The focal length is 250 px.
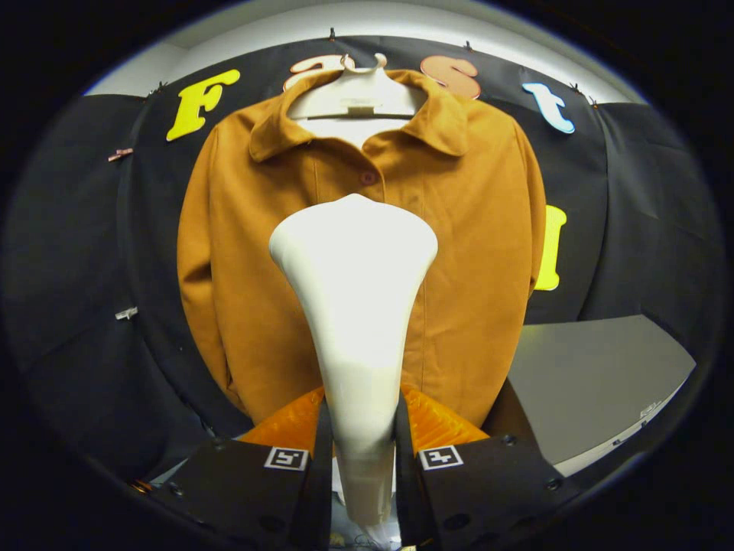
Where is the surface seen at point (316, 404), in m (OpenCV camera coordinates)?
(-0.026, 0.076, 0.111)

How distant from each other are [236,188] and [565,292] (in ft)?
3.33

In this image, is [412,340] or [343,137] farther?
[412,340]

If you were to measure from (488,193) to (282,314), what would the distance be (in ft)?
0.84

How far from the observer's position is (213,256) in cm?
24.7

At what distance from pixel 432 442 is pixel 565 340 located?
1.321 ft

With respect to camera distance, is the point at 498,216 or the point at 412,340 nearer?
the point at 498,216

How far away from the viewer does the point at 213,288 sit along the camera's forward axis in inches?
10.04

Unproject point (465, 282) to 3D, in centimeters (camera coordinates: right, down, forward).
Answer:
(9.9, 0.7, 24.0)

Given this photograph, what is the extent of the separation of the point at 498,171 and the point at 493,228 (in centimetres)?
7.0

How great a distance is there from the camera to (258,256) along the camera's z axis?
0.24 m

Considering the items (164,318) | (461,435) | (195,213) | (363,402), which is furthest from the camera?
(164,318)

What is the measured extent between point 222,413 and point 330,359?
3.932ft

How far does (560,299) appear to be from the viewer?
2.372 feet

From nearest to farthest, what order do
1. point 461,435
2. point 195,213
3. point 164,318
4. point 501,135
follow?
point 461,435 → point 501,135 → point 195,213 → point 164,318

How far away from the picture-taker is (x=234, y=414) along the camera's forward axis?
841 mm

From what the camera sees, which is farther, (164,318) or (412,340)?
(164,318)

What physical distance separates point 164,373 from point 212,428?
1.358 feet

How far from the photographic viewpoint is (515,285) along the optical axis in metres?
0.23

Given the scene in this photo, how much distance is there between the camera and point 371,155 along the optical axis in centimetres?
20.7

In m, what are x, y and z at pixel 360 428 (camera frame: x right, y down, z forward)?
(-0.003, 0.082, 0.096)

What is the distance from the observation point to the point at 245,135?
221mm

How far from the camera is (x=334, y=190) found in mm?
217
